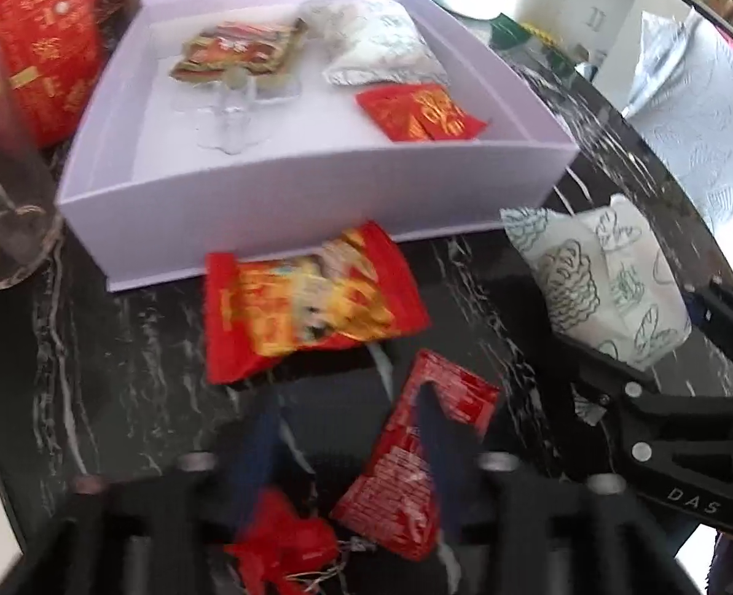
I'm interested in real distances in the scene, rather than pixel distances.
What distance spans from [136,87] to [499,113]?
0.22 metres

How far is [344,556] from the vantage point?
11.3 centimetres

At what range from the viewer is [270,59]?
7.58 inches

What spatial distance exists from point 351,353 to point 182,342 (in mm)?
69

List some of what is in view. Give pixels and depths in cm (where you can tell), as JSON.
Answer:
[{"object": "cartoon-print red packet", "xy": [306, 299], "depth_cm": 13.3}, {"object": "red sachet", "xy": [416, 458]}, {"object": "small red tasselled charm", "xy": [287, 557], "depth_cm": 9.6}]

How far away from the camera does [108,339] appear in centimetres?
13.4

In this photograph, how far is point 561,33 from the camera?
167.5 cm

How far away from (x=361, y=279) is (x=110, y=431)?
0.12 m

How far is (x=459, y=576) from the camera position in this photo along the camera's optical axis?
112 millimetres

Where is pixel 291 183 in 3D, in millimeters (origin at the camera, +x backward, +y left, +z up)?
(-125, 26, 39)

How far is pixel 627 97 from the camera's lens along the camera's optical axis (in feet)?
3.98

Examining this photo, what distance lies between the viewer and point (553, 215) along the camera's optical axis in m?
0.14

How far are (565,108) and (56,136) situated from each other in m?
0.41

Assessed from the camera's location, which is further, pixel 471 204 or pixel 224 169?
pixel 471 204

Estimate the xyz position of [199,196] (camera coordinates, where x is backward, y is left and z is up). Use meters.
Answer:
(-0.116, 0.056, 0.034)

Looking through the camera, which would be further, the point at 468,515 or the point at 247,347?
the point at 247,347

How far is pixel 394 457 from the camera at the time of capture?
0.13m

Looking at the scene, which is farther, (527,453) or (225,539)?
(527,453)
